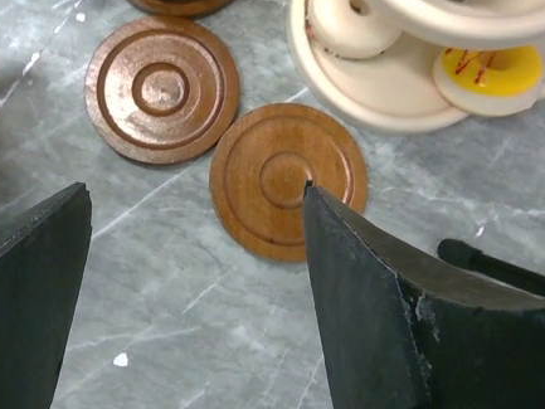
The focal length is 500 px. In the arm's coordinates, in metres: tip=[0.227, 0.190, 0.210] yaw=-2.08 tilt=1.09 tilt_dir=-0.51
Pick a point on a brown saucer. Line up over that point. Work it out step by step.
Brown saucer: at (281, 146)
Where the gripper would land: (208, 222)
Offset right in the picture ≈ 0.051 m
Offset up in the picture ≈ 0.052 m
Picture right, in the arm's axes = (cos(yaw), sin(yaw)) = (cos(-2.08), sin(-2.08)) = (-0.487, -0.873)
Picture up, in the arm's axes = (-sin(yaw), cos(yaw)) = (0.873, -0.487)
Move = offset right × picture right + offset up × picture up = 0.051 × (-0.487, -0.873) + 0.052 × (0.873, -0.487) = (0.021, -0.070) m
Goal = tip + move = (0.227, 0.190) + (0.021, -0.070) = (0.248, 0.120) m
Distance to move = √(0.021² + (-0.070)²) = 0.073 m
Lined up already (within 0.02 m)? 0.073 ≥ 0.02, so no
